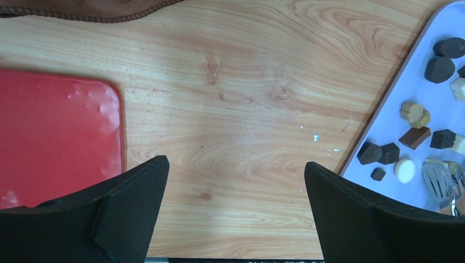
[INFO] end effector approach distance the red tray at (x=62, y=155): 70 millimetres
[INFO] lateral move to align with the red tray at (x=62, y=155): 204 millimetres to the left
